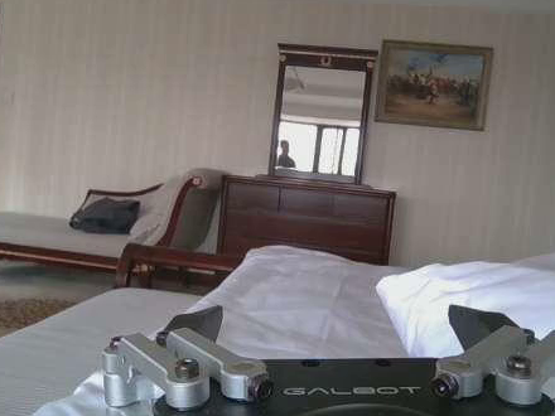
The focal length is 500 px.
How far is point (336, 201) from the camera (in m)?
3.280
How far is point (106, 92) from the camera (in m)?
3.904
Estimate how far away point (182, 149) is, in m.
3.862
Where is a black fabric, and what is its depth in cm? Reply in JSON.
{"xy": [107, 214], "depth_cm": 335.3}
